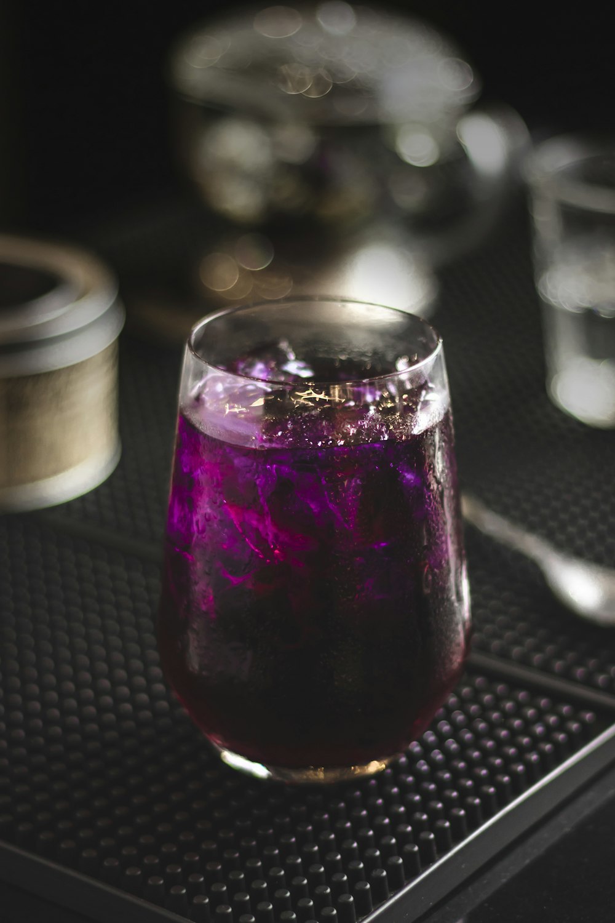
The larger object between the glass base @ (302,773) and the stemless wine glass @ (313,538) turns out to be the stemless wine glass.
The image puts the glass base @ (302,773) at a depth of 0.495 m.
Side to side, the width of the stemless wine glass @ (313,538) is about 0.072 m.
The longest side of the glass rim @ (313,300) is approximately 0.066 m.
